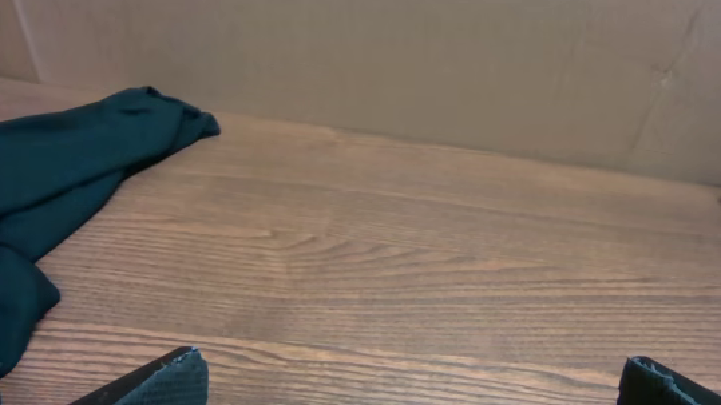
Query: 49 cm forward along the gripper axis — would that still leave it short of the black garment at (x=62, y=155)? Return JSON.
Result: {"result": false}
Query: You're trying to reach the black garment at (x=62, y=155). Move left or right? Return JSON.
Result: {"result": "left"}
